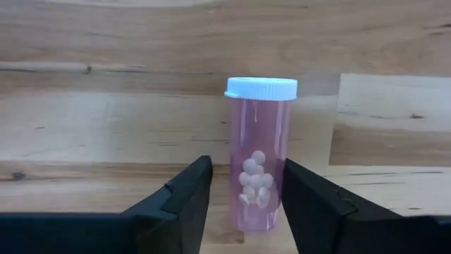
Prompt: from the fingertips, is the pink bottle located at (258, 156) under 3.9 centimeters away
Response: yes

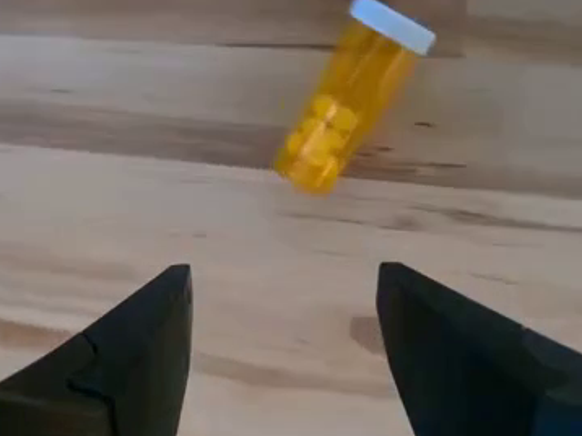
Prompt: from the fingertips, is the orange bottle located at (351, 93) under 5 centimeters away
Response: no

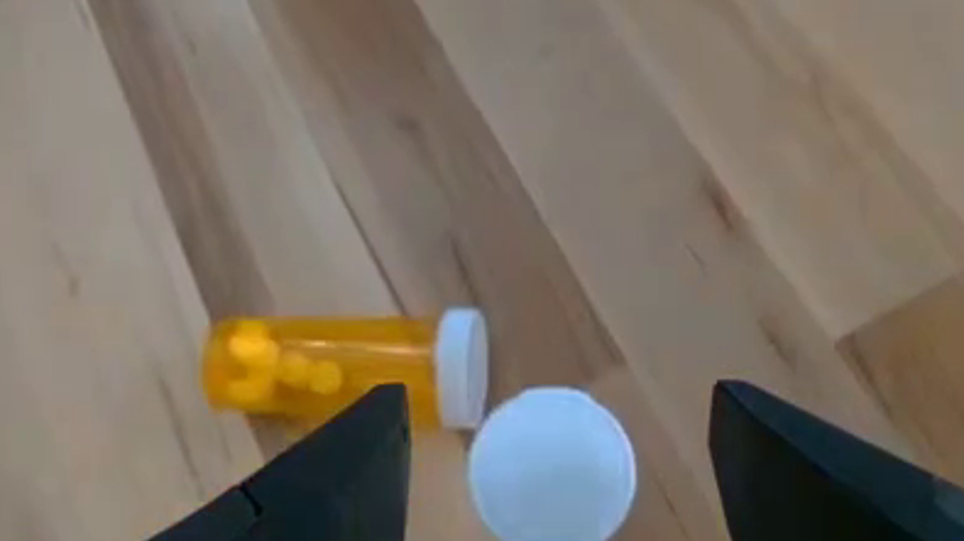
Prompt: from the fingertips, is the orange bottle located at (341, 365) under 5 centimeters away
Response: no

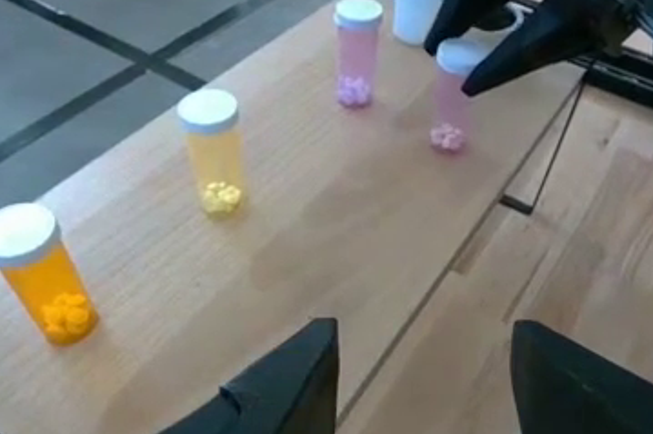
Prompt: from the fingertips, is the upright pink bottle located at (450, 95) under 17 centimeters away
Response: no

